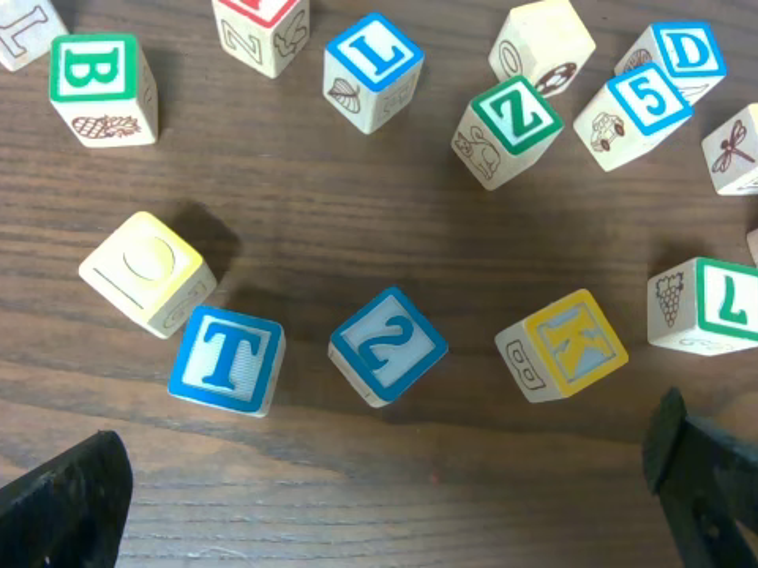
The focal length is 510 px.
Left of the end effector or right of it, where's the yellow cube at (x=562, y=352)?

To reach the yellow cube at (x=562, y=352), the hand has to go right.

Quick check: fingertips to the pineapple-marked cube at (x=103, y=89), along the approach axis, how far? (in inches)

The along-axis distance from the fingertips to the pineapple-marked cube at (x=103, y=89) works out to 4.9 inches.

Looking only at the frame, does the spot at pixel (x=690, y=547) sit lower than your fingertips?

Yes.

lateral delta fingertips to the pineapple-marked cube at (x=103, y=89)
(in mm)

The lateral shift required before the jaws line up with the pineapple-marked cube at (x=103, y=89) is 100 millimeters left.

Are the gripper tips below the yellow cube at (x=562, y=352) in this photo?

Yes.

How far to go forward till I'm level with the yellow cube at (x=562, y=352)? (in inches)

The forward offset of the yellow cube at (x=562, y=352) from the gripper's fingertips along the tool axis is 3.1 inches.

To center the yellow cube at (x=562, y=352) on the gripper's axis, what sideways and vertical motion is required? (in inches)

Aligning the claw with the yellow cube at (x=562, y=352) in the gripper's own frame takes 2.5 inches right and 1.0 inches down.

